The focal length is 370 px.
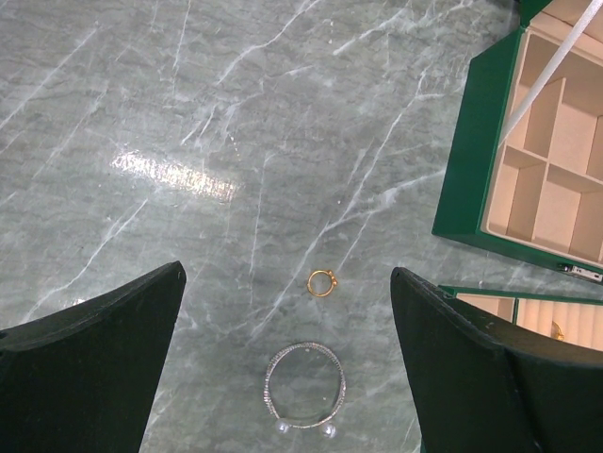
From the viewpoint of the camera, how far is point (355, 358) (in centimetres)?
31.5

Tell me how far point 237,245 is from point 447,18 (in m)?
0.28

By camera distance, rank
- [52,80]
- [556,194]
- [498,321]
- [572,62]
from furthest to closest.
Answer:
1. [556,194]
2. [572,62]
3. [52,80]
4. [498,321]

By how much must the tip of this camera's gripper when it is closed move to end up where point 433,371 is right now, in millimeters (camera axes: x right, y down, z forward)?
(42, 21, -50)

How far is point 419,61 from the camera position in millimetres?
333

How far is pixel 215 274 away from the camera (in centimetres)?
28.8

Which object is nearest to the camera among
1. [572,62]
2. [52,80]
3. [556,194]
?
[52,80]

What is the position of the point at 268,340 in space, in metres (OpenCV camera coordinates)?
(-0.026, 0.090, 0.297)

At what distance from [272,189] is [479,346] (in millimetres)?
239

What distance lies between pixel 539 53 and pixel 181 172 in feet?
1.01

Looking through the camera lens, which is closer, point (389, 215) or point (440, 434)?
point (440, 434)

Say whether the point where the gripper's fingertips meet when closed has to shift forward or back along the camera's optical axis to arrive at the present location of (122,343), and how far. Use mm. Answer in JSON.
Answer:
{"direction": "back", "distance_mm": 50}

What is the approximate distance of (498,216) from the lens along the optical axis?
0.35m

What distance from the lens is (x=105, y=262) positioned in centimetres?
27.0

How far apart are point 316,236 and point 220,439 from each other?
178 millimetres

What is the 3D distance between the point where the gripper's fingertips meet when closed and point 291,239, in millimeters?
154

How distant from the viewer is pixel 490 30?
0.35m

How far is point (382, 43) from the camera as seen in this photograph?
12.77 inches

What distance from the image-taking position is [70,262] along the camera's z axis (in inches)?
10.42

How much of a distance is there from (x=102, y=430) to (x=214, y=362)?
0.674 ft

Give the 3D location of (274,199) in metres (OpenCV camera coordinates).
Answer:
(-0.021, -0.024, 0.300)

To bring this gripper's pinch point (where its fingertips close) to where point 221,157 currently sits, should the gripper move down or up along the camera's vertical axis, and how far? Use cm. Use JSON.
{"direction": "up", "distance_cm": 7.4}

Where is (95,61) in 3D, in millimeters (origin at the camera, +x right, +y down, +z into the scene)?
(-151, -123, 270)

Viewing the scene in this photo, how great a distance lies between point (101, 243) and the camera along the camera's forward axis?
10.61 inches

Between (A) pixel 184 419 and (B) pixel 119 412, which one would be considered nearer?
(B) pixel 119 412

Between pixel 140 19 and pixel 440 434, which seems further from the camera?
pixel 140 19

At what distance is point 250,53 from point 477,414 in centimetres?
29.5
